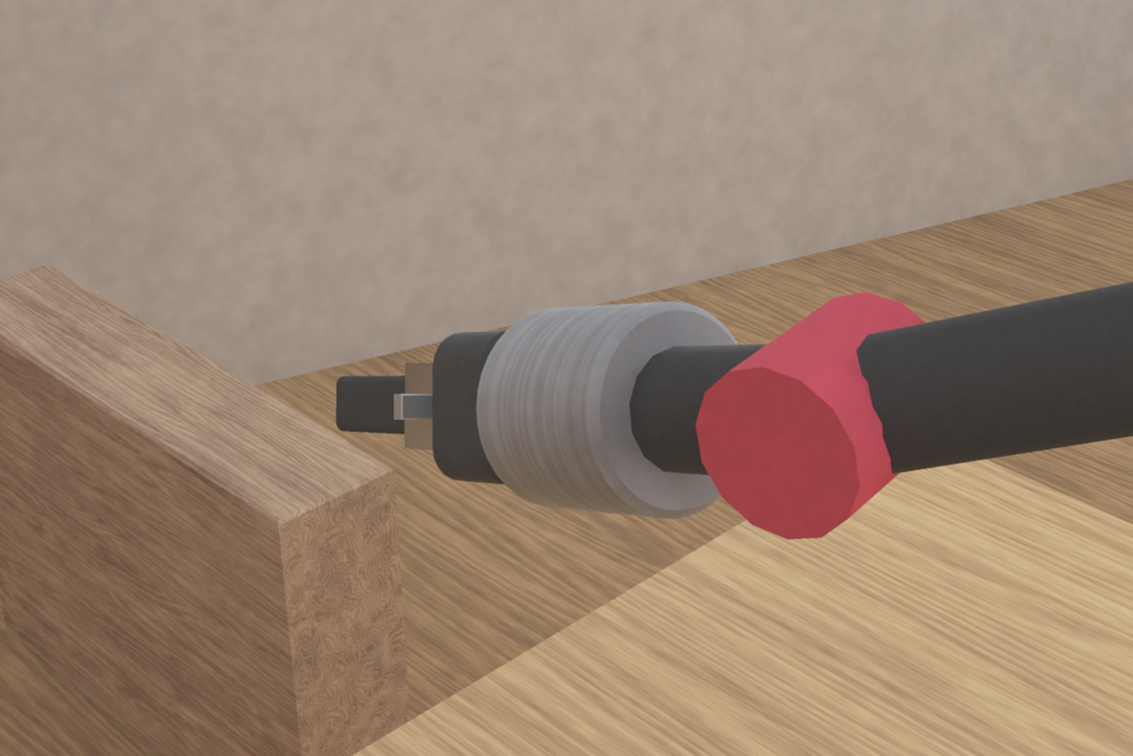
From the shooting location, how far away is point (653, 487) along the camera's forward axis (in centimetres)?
58.8

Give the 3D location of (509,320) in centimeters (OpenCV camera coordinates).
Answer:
(-10.4, -10.6, 326.2)

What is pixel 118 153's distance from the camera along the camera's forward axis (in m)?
2.782

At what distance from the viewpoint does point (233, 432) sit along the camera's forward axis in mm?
1939

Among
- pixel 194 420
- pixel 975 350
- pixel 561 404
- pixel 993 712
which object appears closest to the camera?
pixel 975 350

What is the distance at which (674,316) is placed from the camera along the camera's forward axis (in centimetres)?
59.3

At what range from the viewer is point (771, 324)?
128.60 inches

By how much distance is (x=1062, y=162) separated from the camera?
3.733m

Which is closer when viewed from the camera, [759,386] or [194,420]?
[759,386]

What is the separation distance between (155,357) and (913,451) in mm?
1684

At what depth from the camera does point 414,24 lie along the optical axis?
2917mm

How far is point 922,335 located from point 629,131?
8.943 feet

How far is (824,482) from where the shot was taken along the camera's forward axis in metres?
0.510

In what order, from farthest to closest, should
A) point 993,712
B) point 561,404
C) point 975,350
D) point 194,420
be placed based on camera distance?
1. point 194,420
2. point 993,712
3. point 561,404
4. point 975,350

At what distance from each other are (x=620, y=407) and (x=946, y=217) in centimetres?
318.1

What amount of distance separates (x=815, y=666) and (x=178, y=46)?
192.5 centimetres

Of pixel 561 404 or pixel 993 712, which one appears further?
pixel 993 712

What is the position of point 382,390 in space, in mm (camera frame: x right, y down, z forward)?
(-75, 5, 727)

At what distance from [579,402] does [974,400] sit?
138 millimetres

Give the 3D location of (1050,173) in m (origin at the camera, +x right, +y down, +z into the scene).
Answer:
(1.012, -0.427, 3.731)

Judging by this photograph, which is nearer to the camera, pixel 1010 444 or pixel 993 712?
pixel 1010 444

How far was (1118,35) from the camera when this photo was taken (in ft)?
11.966
